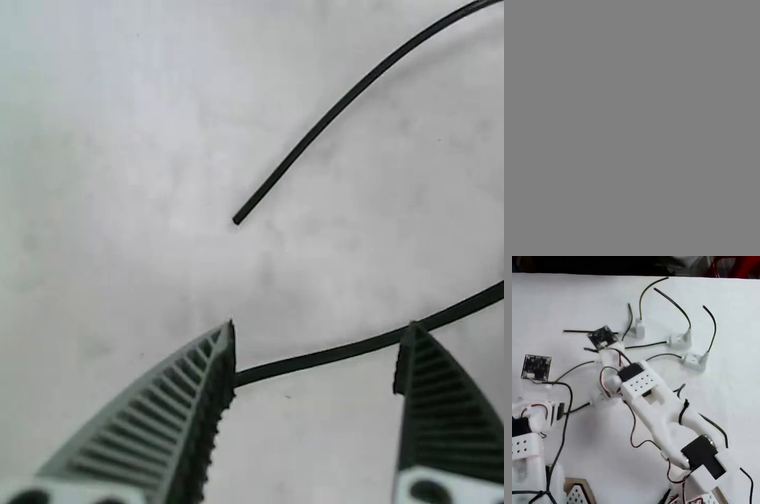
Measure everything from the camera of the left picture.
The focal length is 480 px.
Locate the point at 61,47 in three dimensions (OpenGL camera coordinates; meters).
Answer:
(-0.069, 0.074, -0.172)

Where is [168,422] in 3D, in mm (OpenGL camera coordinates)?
(-16, -33, -94)

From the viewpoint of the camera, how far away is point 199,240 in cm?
16.2

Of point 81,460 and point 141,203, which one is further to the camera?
point 141,203

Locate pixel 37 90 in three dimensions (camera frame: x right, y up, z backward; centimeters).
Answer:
(-7.8, 5.9, -17.3)

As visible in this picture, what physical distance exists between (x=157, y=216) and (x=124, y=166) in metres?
0.022

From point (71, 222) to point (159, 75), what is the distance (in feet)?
0.196

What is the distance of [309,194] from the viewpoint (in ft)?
0.515

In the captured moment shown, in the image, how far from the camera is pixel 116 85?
168 mm

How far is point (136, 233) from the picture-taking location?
166mm

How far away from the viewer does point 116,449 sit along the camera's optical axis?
8.8 cm

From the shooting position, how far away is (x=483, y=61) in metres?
0.149

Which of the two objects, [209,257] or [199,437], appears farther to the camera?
[209,257]

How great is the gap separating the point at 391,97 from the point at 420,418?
0.334ft

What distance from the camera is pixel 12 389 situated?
0.562 ft

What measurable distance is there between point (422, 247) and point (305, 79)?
0.218 ft

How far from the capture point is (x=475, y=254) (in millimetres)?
149

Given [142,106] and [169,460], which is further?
[142,106]

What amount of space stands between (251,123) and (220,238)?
0.040 metres

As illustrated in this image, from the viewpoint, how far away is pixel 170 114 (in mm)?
165

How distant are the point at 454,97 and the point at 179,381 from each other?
0.392 feet
